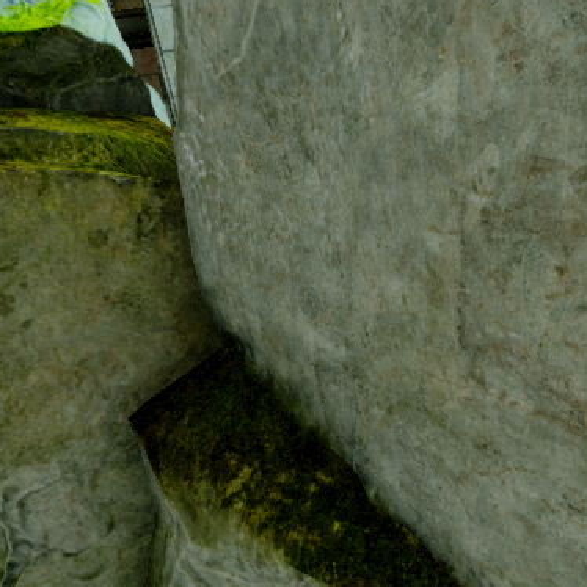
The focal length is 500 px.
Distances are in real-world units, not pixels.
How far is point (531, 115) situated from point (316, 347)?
153 centimetres

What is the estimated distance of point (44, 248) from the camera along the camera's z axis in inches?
132

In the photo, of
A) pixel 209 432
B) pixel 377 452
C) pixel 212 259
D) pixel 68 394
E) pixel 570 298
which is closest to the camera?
pixel 570 298

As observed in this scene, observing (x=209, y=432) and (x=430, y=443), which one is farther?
(x=209, y=432)

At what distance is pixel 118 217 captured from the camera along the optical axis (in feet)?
11.1

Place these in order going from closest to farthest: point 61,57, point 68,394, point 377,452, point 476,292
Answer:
point 476,292 → point 377,452 → point 68,394 → point 61,57

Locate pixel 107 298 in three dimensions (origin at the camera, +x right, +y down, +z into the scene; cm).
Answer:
(-109, 5, 329)

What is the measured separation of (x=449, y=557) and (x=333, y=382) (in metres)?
0.90

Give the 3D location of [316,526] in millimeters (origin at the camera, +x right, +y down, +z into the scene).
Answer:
(113, 1056, 2220)

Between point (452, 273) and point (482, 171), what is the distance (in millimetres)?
323

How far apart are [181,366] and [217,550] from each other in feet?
3.87

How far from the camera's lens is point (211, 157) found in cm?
269

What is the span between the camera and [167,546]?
2875 mm

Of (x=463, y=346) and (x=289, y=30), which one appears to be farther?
(x=289, y=30)

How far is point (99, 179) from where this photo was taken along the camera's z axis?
3.46m

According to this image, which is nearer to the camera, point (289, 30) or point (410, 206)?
point (410, 206)

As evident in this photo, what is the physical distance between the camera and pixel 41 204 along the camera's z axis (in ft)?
11.2

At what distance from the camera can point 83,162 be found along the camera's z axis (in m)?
3.73

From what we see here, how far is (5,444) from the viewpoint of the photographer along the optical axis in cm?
314

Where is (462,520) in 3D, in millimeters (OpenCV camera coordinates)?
(622, 836, 1722)

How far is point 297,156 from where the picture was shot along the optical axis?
215cm

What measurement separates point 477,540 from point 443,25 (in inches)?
64.3

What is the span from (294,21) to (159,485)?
2270 millimetres
